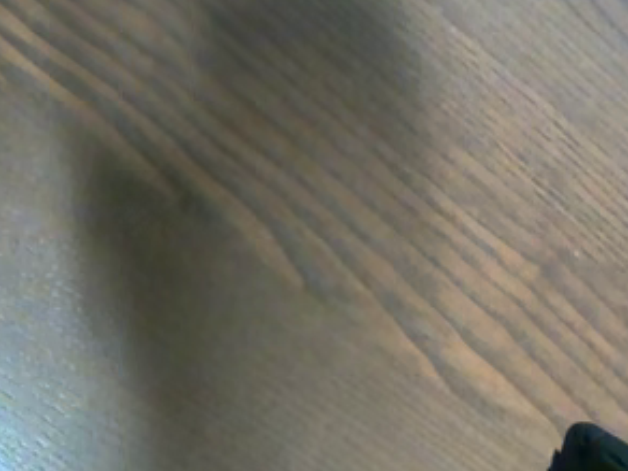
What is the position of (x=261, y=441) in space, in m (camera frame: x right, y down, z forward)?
(-0.021, 0.078, 0.267)

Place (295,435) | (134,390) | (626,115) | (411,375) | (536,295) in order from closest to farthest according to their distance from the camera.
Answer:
(134,390) < (295,435) < (411,375) < (536,295) < (626,115)

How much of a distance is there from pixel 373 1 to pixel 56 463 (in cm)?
22.8

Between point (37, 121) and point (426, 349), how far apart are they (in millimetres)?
180

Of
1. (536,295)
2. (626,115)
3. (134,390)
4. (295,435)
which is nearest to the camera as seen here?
(134,390)

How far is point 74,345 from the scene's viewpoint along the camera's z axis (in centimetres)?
24.5

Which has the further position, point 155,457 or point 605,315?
point 605,315

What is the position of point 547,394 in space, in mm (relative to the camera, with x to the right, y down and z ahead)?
(102, 70, 318)

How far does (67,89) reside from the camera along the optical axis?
255 mm

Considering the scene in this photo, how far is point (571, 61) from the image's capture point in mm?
347

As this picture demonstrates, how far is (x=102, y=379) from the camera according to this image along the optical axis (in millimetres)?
248

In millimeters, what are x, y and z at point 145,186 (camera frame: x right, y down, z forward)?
(-65, -19, 262)

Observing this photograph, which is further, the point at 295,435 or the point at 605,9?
the point at 605,9

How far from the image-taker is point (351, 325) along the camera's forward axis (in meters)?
0.29

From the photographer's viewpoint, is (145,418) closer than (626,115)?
Yes

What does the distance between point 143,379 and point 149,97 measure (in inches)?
4.21

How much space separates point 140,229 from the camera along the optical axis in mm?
259

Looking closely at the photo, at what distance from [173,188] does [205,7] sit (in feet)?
0.25

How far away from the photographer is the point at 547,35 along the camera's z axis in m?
0.34

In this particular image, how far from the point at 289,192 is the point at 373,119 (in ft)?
0.17

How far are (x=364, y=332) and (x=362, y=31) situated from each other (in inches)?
5.11

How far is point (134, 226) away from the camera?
25.8 cm

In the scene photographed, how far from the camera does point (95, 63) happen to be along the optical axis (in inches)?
10.24
